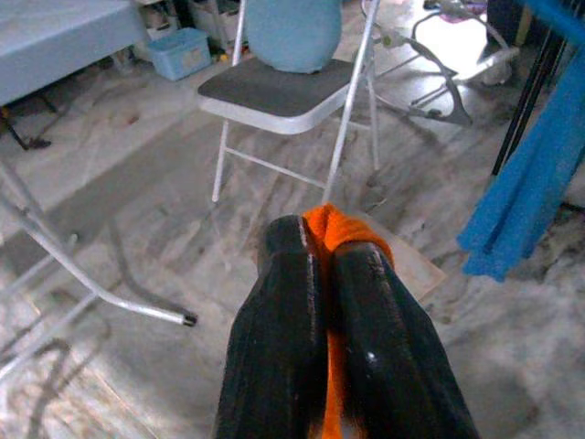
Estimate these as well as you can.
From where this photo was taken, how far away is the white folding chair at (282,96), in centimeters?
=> 87.0 cm
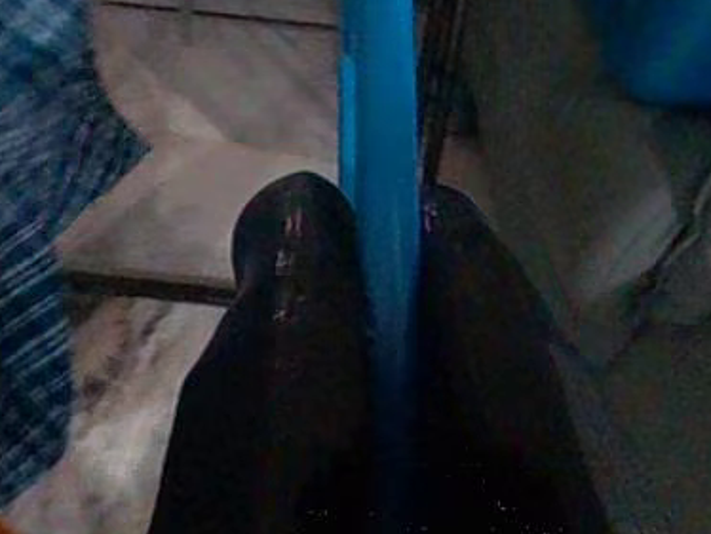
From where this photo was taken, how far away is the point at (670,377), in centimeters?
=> 62.0 cm
